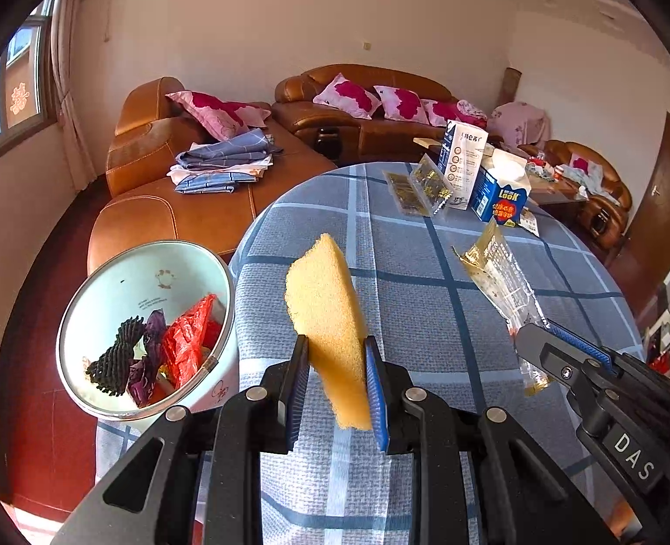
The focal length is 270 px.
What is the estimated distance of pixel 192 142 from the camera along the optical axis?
39.85 inches

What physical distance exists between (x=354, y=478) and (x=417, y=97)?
279.9 centimetres

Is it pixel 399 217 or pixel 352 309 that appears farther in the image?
pixel 399 217

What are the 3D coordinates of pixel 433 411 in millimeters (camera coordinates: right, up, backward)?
(29, -41, -68)

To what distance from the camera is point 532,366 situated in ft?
0.37

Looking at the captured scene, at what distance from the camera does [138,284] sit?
28.7 cm

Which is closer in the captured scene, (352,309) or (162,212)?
(352,309)

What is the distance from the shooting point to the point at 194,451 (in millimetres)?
59

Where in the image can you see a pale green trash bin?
[95,288]

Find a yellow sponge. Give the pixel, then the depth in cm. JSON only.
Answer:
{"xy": [324, 305], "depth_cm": 11.9}

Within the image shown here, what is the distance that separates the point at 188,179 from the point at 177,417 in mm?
913

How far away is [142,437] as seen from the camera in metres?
0.05

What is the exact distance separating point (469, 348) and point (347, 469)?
13.8 cm

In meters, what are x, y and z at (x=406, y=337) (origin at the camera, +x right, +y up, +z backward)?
(0.056, -0.051, -0.202)

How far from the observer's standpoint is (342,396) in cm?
11.0

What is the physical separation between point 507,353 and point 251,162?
3.147 ft

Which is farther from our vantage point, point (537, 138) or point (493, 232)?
point (537, 138)

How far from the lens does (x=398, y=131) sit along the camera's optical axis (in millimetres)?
1815

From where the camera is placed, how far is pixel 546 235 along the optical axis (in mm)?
349

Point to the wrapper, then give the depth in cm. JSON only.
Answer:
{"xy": [501, 283], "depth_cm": 13.4}
